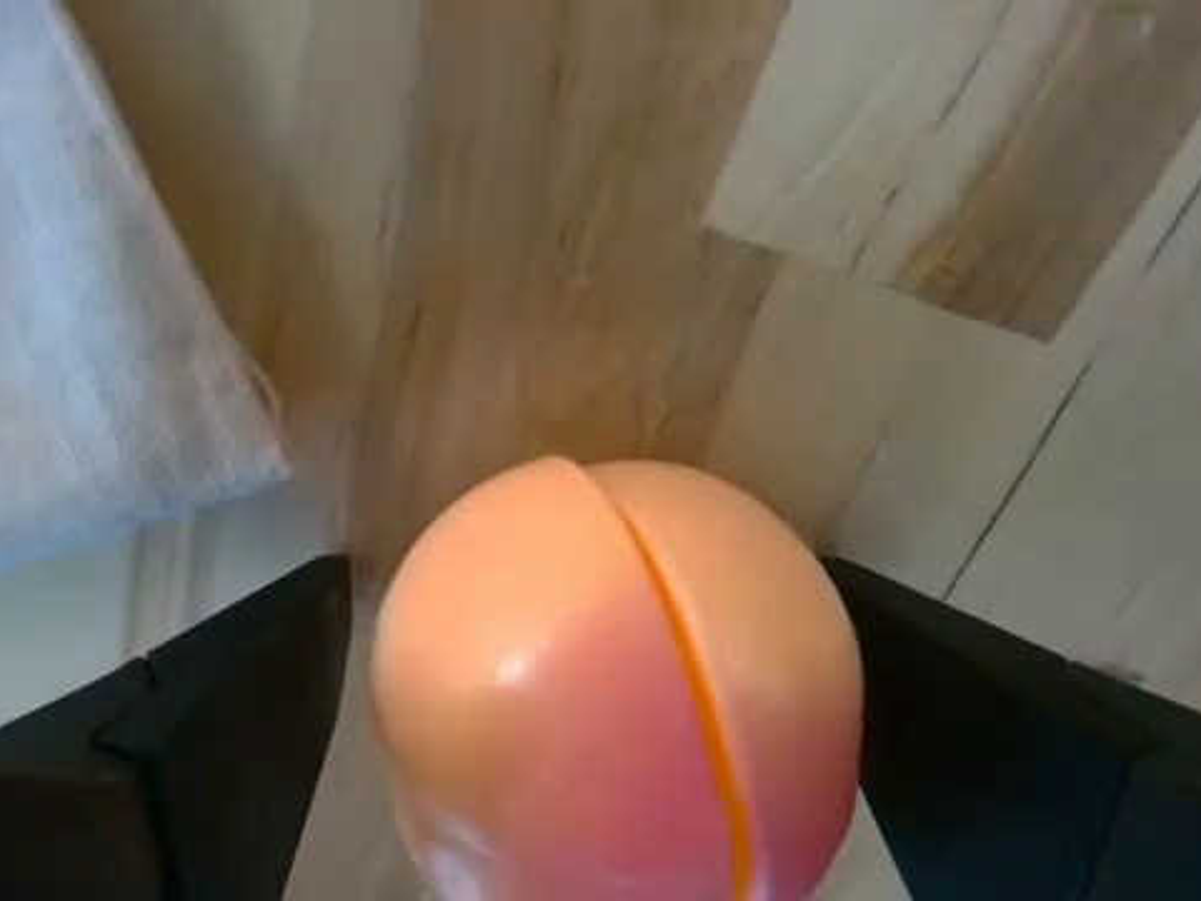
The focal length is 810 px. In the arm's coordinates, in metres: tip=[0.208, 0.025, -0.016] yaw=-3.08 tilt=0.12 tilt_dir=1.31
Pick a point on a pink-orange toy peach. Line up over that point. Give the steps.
Pink-orange toy peach: at (619, 664)
Going straight down, the gripper lands at: (597, 602)
Offset right in the image ≈ 0.000 m
Offset up in the image ≈ 0.016 m (measured in the arm's xy plane; from this camera angle, the point appears below the landing spot)
Image right, in the arm's axes = (cos(yaw), sin(yaw)) = (cos(-3.08), sin(-3.08)) = (-0.998, -0.062)
Image up, in the arm's axes = (-sin(yaw), cos(yaw)) = (0.062, -0.998)
Move = offset right × image right + offset up × image up = 0.000 × (-0.998, -0.062) + 0.016 × (0.062, -0.998) = (0.001, -0.016) m
New position = tip + move = (0.208, 0.025) + (0.001, -0.016) = (0.209, 0.009) m
Distance to move = √(0.001² + (-0.016)²) = 0.016 m
Lined up to begin with (within 0.02 m)? 0.016 < 0.02, so yes
